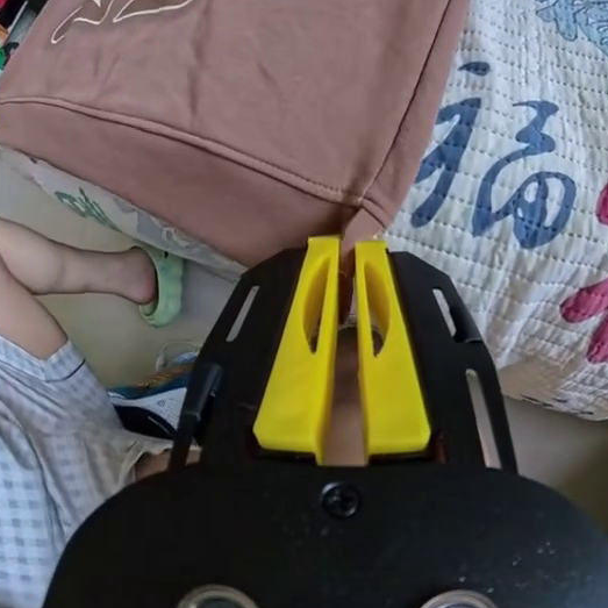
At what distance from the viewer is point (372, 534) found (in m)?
0.04

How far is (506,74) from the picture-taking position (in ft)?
0.45

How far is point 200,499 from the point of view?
0.05 meters

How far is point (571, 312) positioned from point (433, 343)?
138 millimetres

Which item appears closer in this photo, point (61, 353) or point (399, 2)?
point (399, 2)

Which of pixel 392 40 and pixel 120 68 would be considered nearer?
pixel 392 40

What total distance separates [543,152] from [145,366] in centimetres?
103.3

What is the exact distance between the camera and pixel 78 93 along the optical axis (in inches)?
8.53

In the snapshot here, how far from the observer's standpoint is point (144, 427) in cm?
52.7

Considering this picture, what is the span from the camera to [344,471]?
54mm

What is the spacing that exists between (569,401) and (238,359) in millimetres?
253

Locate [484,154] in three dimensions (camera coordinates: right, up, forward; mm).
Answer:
(95, 77, 144)

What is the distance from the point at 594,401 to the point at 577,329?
0.09 metres

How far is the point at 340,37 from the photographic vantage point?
0.493ft

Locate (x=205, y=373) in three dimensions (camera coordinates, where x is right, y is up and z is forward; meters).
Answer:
(-0.024, -0.017, 0.079)

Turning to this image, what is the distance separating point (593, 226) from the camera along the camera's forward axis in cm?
12.5

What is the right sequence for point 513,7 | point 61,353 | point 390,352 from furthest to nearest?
point 61,353 > point 513,7 > point 390,352

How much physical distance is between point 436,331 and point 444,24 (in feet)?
0.58

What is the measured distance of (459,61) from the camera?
14.5cm

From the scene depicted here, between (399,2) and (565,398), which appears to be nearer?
(399,2)

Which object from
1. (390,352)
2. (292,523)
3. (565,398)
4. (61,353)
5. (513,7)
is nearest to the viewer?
(292,523)

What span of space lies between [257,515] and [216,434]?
2.2 cm

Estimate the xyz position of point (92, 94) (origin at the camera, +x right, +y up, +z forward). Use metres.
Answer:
(-0.186, 0.164, 0.211)
